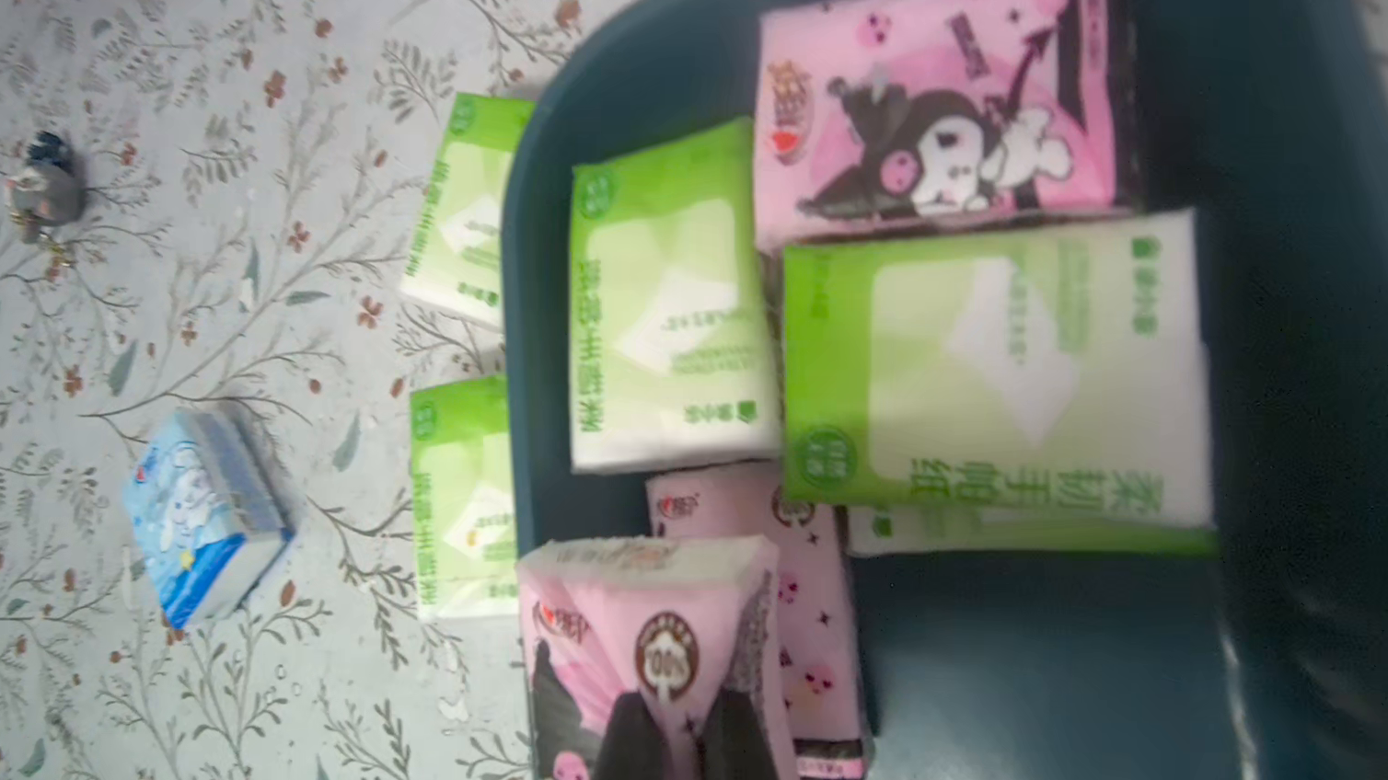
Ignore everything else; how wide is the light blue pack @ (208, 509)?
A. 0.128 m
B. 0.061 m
B

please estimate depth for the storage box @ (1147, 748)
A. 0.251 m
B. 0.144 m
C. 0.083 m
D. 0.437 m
B

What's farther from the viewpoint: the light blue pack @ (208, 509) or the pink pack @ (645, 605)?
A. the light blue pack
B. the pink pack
A

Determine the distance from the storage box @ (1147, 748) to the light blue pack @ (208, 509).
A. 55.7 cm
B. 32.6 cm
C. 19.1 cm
B

